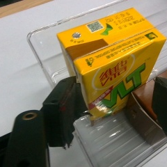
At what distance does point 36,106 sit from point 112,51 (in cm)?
14.8

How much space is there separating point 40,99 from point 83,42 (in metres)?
0.14

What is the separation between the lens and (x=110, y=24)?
10.2 centimetres

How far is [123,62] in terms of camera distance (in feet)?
0.31

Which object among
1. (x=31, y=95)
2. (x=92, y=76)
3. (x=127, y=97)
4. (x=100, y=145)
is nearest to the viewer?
(x=92, y=76)

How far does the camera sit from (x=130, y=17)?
10.5 cm

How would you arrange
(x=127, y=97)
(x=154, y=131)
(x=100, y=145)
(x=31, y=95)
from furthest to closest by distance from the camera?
(x=31, y=95), (x=100, y=145), (x=127, y=97), (x=154, y=131)

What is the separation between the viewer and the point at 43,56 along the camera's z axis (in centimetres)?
25.3

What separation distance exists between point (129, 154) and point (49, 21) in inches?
10.42

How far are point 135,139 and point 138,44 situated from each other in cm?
12.0

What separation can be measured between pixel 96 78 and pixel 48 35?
0.21 metres

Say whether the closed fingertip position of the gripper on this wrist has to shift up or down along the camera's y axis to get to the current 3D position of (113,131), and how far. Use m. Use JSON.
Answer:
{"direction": "down", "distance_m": 0.050}

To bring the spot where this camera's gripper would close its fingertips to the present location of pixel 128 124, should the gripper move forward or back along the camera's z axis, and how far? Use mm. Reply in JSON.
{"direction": "forward", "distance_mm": 66}

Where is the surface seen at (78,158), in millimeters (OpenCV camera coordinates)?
(-5, 83, 167)

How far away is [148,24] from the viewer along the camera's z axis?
10.0cm

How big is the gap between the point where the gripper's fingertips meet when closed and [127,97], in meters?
0.04

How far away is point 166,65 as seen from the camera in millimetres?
216

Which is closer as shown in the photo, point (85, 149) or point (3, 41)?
point (85, 149)

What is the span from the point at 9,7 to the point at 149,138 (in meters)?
0.40

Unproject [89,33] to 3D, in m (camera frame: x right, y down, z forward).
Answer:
(0.004, -0.034, 0.101)

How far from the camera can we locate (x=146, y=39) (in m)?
0.09

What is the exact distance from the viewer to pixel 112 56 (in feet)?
0.29

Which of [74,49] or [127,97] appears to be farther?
[127,97]

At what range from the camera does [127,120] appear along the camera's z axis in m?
0.18

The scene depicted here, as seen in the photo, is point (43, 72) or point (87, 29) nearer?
point (87, 29)

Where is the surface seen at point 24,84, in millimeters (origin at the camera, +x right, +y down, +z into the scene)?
(-83, 2, 227)

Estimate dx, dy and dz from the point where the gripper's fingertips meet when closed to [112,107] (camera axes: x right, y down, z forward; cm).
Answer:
(0.5, 1.6, 3.6)
